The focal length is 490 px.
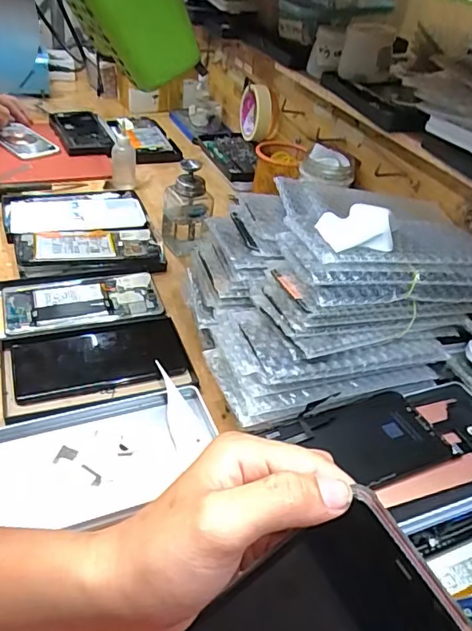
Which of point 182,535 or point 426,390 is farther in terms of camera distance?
point 426,390

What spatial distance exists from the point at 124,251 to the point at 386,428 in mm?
363

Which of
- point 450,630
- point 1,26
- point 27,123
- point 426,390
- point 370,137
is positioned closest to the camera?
point 450,630

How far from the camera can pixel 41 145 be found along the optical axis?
815mm

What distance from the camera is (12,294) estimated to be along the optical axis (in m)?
0.51

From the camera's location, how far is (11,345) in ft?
1.55

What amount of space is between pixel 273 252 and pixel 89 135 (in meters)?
0.57

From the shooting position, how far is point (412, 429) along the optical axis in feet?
1.31

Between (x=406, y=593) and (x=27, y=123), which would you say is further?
(x=27, y=123)

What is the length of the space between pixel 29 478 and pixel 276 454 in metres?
0.24

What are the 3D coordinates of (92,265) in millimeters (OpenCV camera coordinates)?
(-170, -59, 571)

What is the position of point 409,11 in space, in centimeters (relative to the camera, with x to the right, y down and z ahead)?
(27.5, -48.2, 76.5)

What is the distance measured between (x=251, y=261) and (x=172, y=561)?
0.29 meters

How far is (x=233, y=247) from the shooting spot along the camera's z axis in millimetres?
464

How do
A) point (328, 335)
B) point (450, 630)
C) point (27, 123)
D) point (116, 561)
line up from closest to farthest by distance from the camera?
point (450, 630) < point (116, 561) < point (328, 335) < point (27, 123)

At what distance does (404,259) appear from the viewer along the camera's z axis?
391 millimetres

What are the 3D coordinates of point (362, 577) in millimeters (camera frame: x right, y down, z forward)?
(55, 114, 222)

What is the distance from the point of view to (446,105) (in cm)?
41.2

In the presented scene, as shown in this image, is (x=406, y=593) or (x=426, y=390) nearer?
(x=406, y=593)

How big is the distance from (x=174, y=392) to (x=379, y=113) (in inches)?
14.56

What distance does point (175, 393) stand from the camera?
461 millimetres

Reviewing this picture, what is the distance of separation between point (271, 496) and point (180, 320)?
13.97 inches

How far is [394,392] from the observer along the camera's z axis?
0.43m
